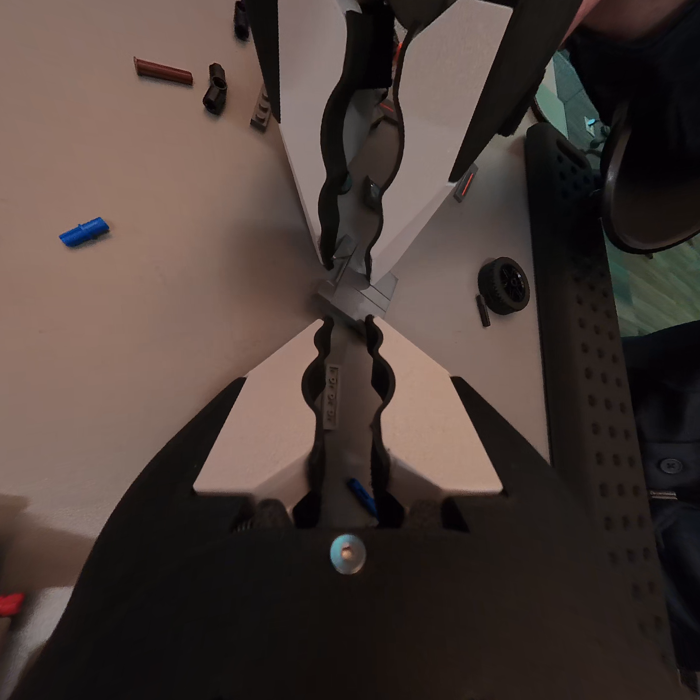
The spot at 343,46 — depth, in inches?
About 3.5 inches from the camera.
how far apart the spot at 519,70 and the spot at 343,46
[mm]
52 millimetres
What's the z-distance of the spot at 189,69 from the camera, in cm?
The spot at 189,69 sits about 14.9 centimetres away.
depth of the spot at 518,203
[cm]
The depth is 27.6 centimetres.
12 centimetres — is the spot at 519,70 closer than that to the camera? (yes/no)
yes
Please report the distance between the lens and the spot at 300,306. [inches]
Roughly 6.0 inches from the viewpoint.
